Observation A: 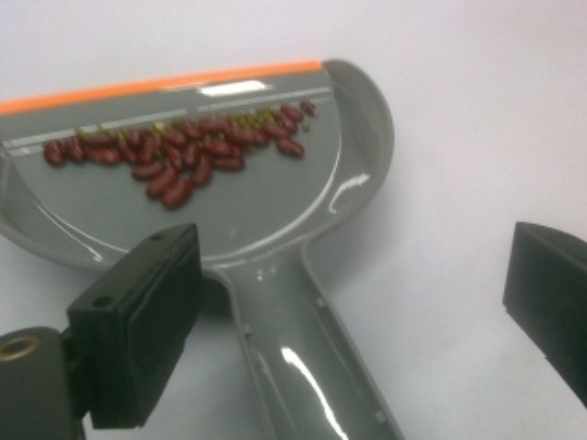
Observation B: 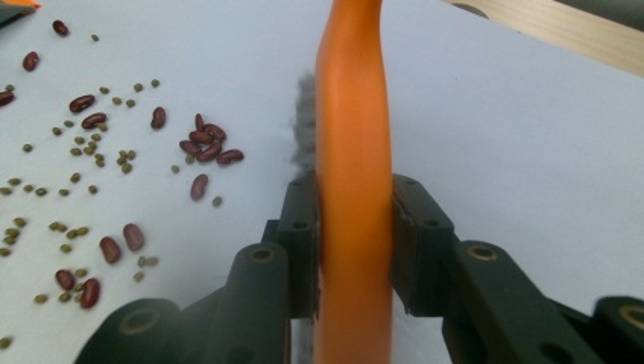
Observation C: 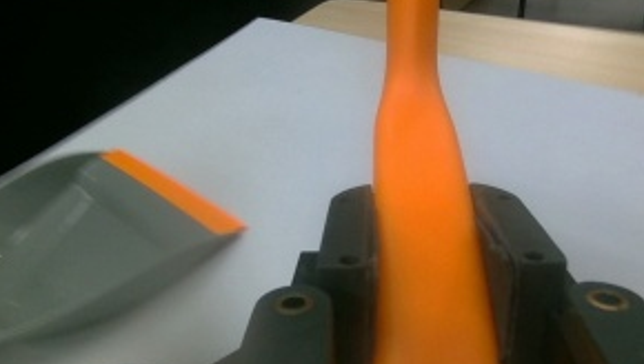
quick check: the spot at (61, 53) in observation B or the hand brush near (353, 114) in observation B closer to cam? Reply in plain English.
I'd say the hand brush near (353, 114) in observation B.

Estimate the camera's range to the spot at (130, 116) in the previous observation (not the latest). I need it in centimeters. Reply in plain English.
Estimated at 21.5 cm.

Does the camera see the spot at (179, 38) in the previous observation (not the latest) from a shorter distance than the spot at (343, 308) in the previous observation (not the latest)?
No

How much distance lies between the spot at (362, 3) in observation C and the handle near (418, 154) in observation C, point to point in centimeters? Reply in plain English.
approx 47.5 cm

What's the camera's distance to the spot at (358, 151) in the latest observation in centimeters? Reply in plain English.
I'd say 30.7 cm.

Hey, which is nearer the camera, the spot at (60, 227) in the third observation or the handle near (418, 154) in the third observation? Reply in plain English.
Going with the handle near (418, 154) in the third observation.

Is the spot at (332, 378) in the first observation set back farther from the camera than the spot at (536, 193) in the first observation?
No

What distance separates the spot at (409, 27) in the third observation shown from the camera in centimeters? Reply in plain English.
11.4 cm from the camera.

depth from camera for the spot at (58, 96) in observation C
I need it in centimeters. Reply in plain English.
Roughly 81.1 cm.

